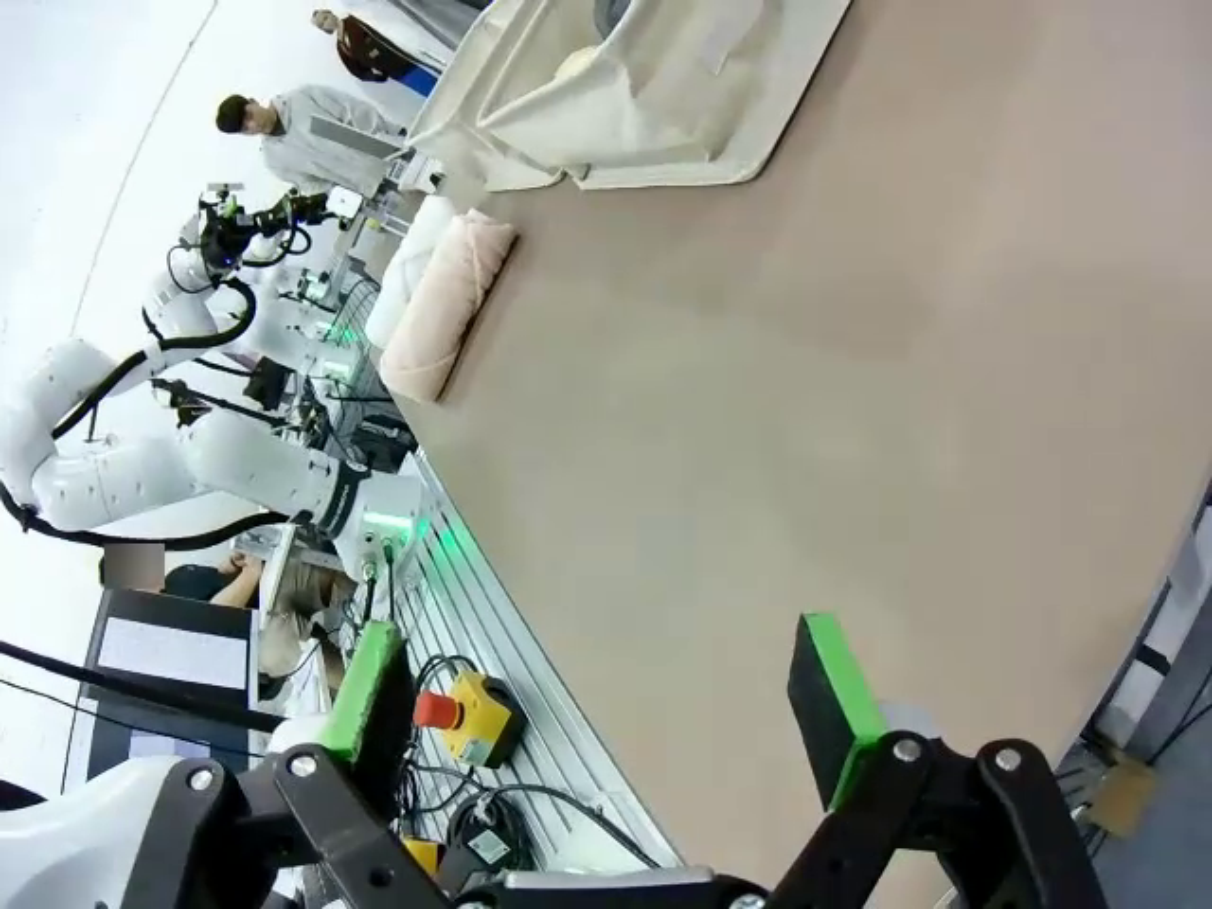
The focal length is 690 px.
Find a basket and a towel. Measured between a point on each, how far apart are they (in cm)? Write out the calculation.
Basket: pixel (644, 105), depth ≈ 35.7 cm
Towel: pixel (451, 294), depth ≈ 69.9 cm
Offset across the image ≈ 18.9 cm
Depth offset = 69.9 − 35.7 = 34.2 cm
Total distance = √(offset across the image² + depth offset²) = √(18.9² + 34.2²) = 39.1 cm
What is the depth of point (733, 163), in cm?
40.1
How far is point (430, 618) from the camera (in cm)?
94.2
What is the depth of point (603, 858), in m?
0.51
